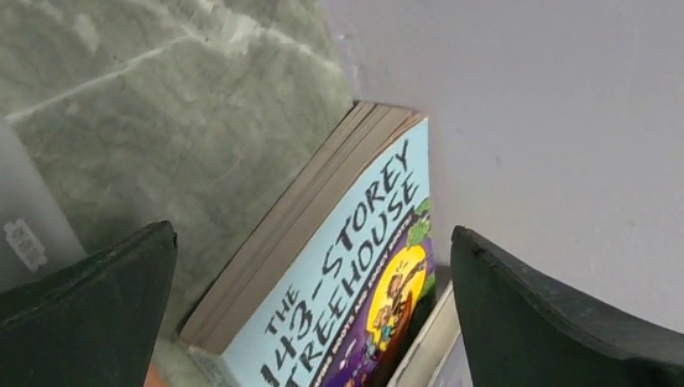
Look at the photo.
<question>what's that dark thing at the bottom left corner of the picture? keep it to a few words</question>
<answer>a gripper finger</answer>
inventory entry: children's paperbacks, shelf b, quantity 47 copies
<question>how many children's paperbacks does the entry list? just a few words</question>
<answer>47 copies</answer>
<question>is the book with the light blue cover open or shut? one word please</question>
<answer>shut</answer>
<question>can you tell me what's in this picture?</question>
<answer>a gripper's two dark fingers are near a copy of the 143-storey treehouse, which sits on a green marbled surface against a pale wall.</answer>
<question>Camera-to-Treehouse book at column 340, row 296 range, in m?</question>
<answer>0.223 metres</answer>
